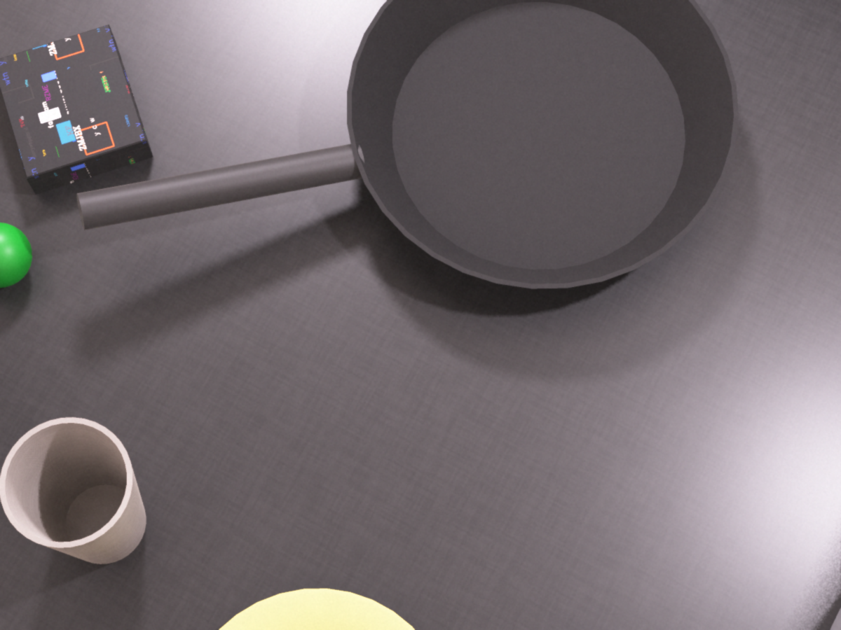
1. From where this photo was taken, how far away is the pan at [511, 136]?
[A] 27 inches [B] 43 inches [C] 18 inches
[B]
2. How far is the pan at [511, 136] located from the box at [72, 110]?
[A] 16 inches [B] 11 inches
[B]
3. Say the depth of the surface at [422, 199].
[A] 77 inches [B] 42 inches
[B]
4. camera to the cup at [73, 491] distance pls
[A] 24 inches [B] 40 inches [C] 14 inches [D] 66 inches
[B]
5. What's the distance to the surface at [343, 285] from the camera position?
[A] 42 inches [B] 198 inches [C] 91 inches
[A]
6. Camera distance of the box at [72, 110]?
[A] 20 inches [B] 61 inches [C] 42 inches [D] 29 inches
[C]
7. In this picture, how far from the camera is the surface at [45, 105]?
[A] 61 inches [B] 42 inches [C] 29 inches
[B]
